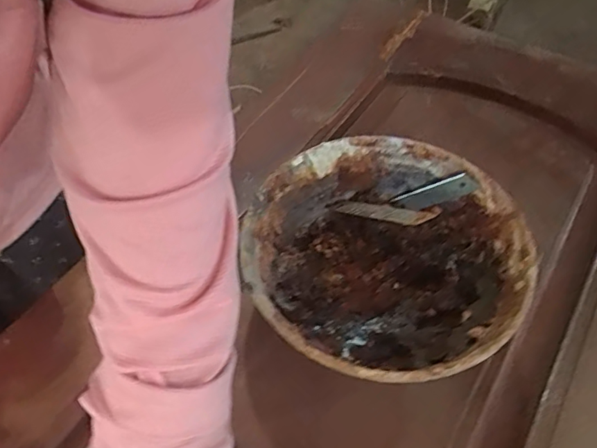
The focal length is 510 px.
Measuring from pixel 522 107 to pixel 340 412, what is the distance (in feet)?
1.302

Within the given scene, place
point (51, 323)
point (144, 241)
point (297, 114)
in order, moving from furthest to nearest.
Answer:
point (297, 114), point (51, 323), point (144, 241)

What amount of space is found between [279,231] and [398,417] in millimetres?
172

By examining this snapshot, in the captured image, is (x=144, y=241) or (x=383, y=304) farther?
(x=383, y=304)

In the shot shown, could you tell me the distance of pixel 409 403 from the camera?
1.260 ft

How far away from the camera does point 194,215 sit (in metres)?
0.256

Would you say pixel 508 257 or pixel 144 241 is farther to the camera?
pixel 508 257

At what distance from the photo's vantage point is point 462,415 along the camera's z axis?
37.3 centimetres

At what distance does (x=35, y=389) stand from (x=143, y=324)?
19.6 cm

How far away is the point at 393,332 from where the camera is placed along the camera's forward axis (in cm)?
39.5

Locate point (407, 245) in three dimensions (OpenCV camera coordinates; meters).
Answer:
(0.093, 0.019, 0.437)

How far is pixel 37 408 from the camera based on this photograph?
383 millimetres

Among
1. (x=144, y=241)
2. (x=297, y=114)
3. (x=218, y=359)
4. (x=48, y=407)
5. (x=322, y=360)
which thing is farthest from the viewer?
(x=297, y=114)

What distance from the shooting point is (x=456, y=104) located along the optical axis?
613 mm

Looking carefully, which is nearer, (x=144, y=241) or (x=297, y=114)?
(x=144, y=241)

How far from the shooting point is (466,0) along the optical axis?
2176mm

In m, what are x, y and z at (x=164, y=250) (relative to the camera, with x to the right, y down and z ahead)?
(-0.066, 0.013, 0.254)

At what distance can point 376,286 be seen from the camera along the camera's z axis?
426 millimetres

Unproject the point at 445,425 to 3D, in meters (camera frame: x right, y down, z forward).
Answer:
(0.107, 0.146, 0.373)

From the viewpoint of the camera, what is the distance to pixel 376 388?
39.3 centimetres

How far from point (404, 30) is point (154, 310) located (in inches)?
22.14

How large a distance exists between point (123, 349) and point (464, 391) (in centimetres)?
25.1

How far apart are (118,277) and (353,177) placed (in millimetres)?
258
